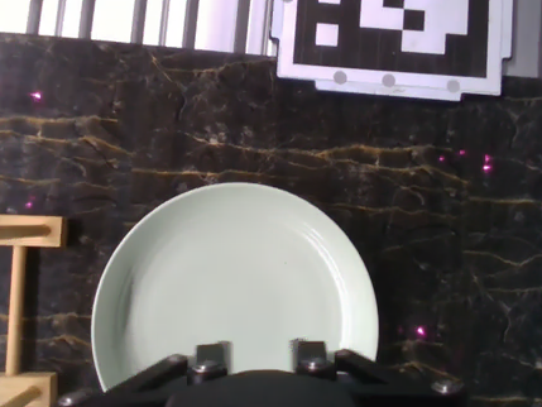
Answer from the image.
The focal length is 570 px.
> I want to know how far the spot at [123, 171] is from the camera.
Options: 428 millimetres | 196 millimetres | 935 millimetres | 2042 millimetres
428 millimetres
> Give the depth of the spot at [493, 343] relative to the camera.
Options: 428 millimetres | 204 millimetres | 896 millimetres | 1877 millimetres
428 millimetres
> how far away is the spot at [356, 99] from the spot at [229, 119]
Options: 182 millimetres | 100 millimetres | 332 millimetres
100 millimetres
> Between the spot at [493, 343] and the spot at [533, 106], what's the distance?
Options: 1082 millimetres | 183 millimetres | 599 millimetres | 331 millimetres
183 millimetres
